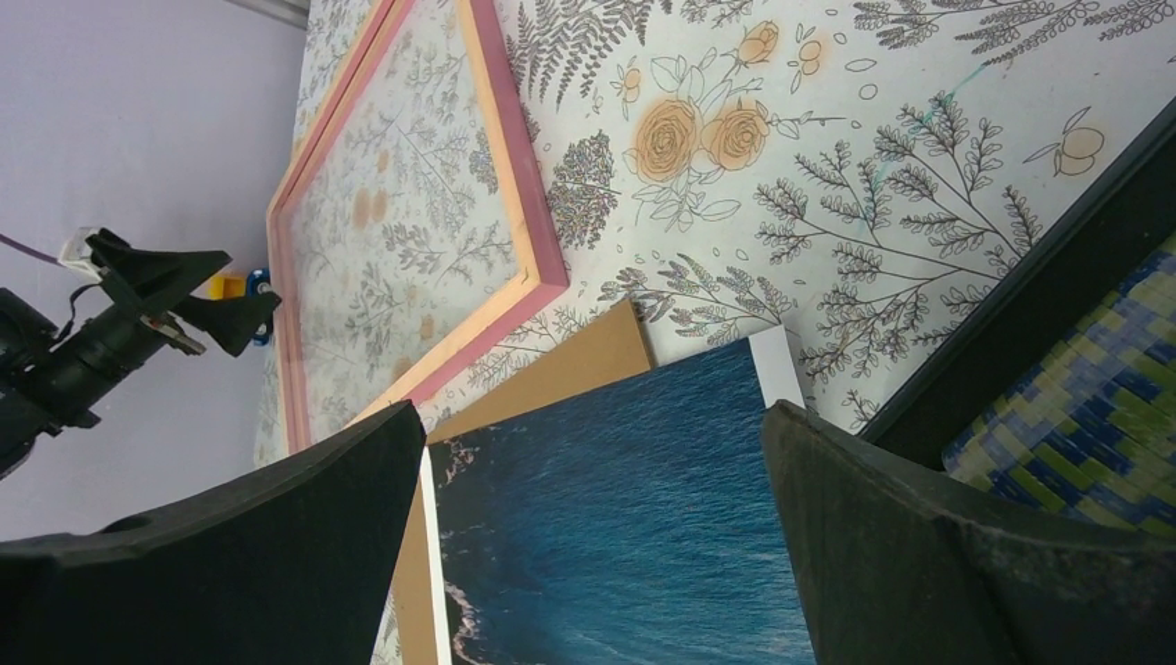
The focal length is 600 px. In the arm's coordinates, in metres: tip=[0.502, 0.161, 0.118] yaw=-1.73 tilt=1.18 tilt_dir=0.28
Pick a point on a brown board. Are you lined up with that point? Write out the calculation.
Brown board: at (602, 356)
Spot straight below the gripper: (805, 409)
Gap right in the picture ≈ -0.105 m
Gap up in the picture ≈ 0.027 m
Picture right, in the arm's axes = (cos(yaw), sin(yaw)) = (cos(-1.73), sin(-1.73)) = (-0.159, -0.987)
Picture up, in the arm's axes = (-sin(yaw), cos(yaw)) = (0.987, -0.159)
Move = gap right × picture right + gap up × picture up = -0.105 × (-0.159, -0.987) + 0.027 × (0.987, -0.159) = (0.043, 0.099) m
New position = tip + move = (0.502, 0.161) + (0.043, 0.099) = (0.545, 0.260) m
Distance to move = √(0.043² + 0.099²) = 0.108 m
Lined up (within 0.02 m)? 0.108 ≥ 0.02, so no
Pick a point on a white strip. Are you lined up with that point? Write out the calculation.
White strip: at (438, 603)
Spot straight below the gripper: (805, 409)
Gap right in the picture ≈ -0.268 m
Gap up in the picture ≈ -0.129 m
Picture right, in the arm's axes = (cos(yaw), sin(yaw)) = (cos(-1.73), sin(-1.73)) = (-0.159, -0.987)
Picture up, in the arm's axes = (-sin(yaw), cos(yaw)) = (0.987, -0.159)
Move = gap right × picture right + gap up × picture up = -0.268 × (-0.159, -0.987) + (-0.129) × (0.987, -0.159) = (-0.085, 0.285) m
New position = tip + move = (0.502, 0.161) + (-0.085, 0.285) = (0.417, 0.446) m
Distance to move = √((-0.085)² + 0.285²) = 0.297 m
Lined up (within 0.02 m)? 0.297 ≥ 0.02, so no
